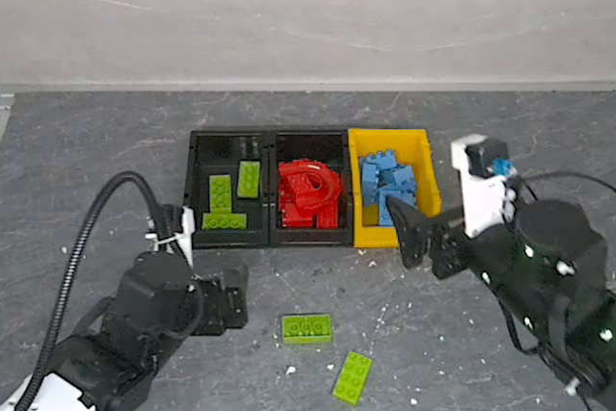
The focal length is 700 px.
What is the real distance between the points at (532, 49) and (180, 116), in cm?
62.2
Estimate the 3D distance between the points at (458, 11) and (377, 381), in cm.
60.6
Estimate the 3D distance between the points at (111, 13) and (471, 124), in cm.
63.1
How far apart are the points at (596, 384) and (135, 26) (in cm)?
87.9
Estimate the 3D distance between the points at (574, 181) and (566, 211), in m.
0.58
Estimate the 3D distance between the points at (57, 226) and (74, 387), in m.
0.52
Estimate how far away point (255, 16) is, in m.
1.16
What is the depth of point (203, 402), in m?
0.88
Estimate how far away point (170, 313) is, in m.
0.64
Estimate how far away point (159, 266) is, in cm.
64.1
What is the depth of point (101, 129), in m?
1.18
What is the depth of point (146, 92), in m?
1.23
